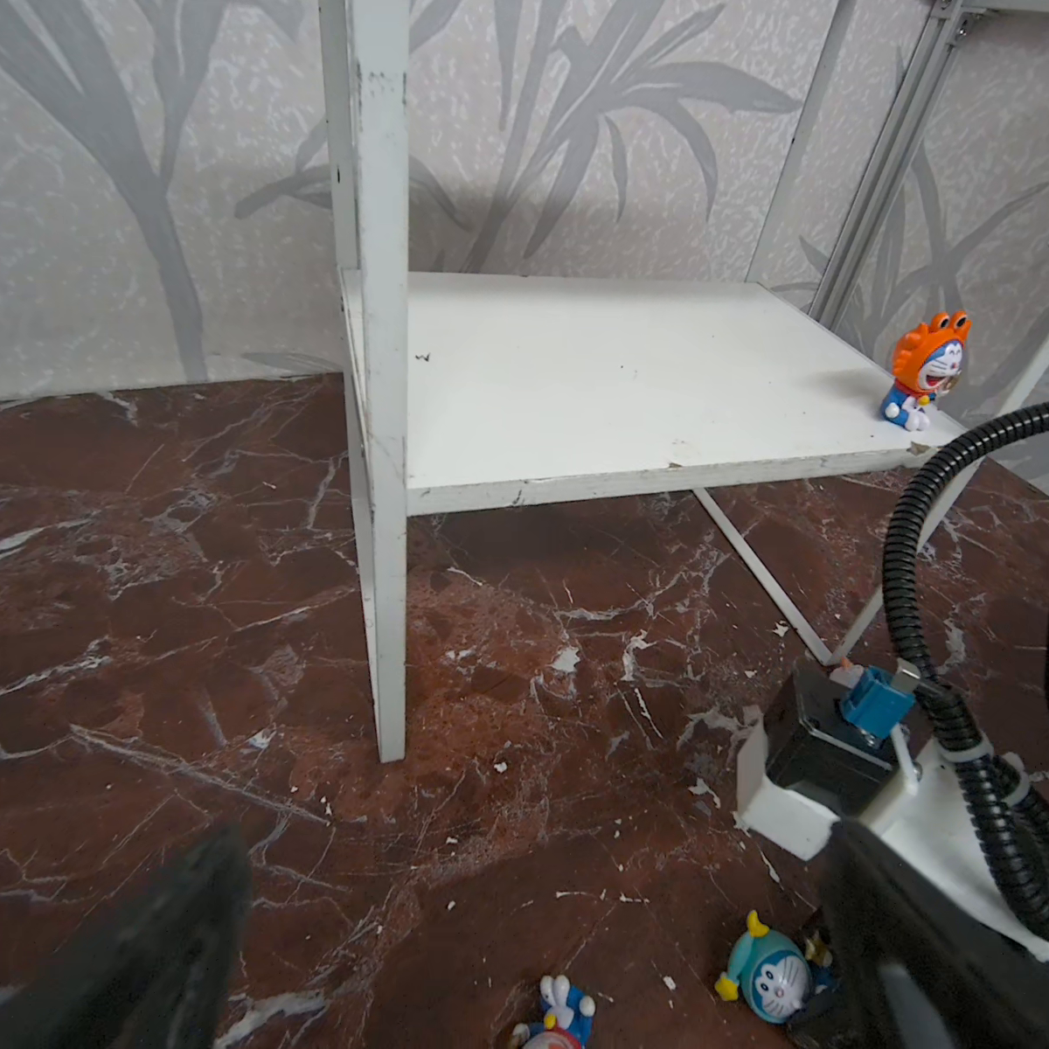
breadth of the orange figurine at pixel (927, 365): 1.2 inches.
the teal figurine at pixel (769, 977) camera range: 9.2 inches.
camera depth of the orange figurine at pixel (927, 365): 10.5 inches.
